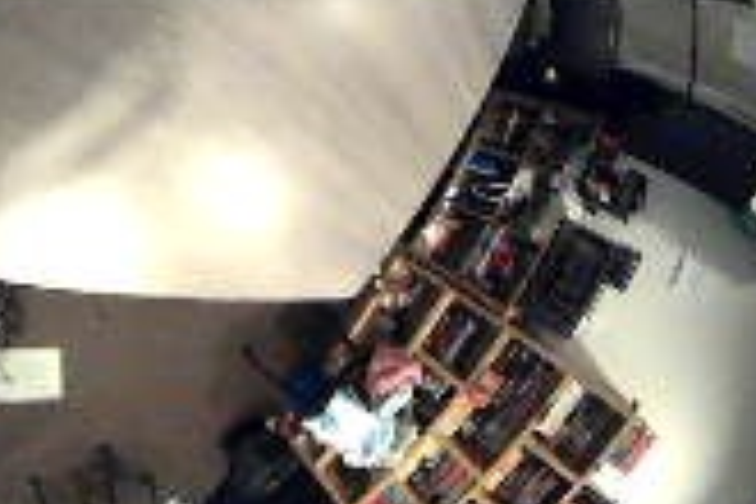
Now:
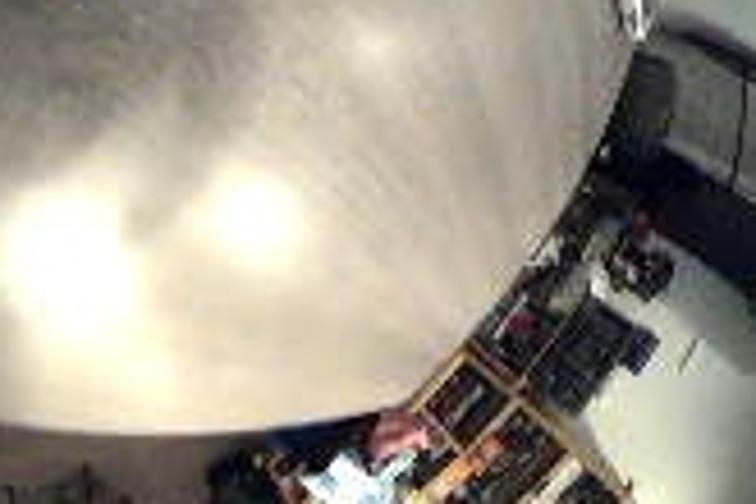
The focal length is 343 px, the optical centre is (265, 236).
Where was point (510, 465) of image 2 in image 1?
[512, 395]
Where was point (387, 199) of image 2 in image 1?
[257, 85]
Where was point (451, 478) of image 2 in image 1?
[455, 414]
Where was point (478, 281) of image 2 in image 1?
[389, 169]
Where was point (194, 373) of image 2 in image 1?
[135, 229]
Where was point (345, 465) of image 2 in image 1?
[345, 403]
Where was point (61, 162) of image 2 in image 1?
[32, 73]
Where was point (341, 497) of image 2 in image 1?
[345, 435]
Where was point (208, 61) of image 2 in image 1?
[108, 7]
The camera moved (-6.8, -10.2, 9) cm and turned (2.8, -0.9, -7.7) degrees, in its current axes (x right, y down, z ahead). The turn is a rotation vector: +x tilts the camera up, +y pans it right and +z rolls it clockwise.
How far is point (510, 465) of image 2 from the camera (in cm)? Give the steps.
Match in image 1: (512, 395)
Lens distortion: too large to triangulate
Depth ≈ 133.4 cm
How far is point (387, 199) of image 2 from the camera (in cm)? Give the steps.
Match in image 1: (257, 85)
Lens distortion: too large to triangulate
Depth ≈ 22.8 cm
